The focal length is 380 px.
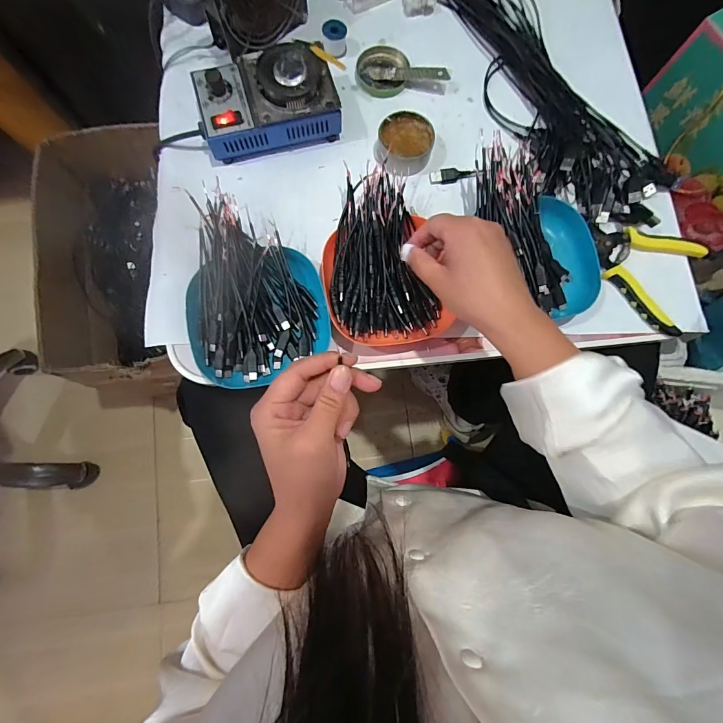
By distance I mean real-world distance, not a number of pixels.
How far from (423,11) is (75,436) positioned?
3.423 feet

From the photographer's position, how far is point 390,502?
0.337 m

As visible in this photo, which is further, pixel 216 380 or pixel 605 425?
pixel 216 380

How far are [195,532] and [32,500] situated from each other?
36.9cm

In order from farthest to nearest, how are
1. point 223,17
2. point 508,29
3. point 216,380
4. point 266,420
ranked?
point 508,29, point 223,17, point 216,380, point 266,420

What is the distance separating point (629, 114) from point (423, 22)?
287 millimetres

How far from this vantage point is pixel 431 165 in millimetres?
450

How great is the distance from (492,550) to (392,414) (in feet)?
2.154

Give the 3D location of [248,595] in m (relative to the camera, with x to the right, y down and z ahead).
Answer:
(-0.085, 0.175, 0.282)

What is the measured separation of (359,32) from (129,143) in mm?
491

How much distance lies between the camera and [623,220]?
0.434 meters

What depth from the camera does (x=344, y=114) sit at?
18.09 inches

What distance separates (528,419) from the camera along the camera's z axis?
319mm

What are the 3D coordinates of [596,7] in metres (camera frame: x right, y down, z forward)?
(0.309, -0.465, 0.495)

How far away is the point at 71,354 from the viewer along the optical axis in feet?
2.188

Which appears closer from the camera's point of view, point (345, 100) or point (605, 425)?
point (605, 425)

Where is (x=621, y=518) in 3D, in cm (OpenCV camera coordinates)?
(20.1, 12.1, 29.1)

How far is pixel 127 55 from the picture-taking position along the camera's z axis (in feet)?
1.851

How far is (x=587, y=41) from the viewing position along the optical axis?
48.3 cm

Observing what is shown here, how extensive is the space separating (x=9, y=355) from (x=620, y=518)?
1.118 metres

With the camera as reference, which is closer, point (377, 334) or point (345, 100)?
point (377, 334)

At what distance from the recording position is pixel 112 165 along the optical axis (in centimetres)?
74.7

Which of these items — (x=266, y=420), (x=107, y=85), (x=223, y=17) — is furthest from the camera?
(x=107, y=85)
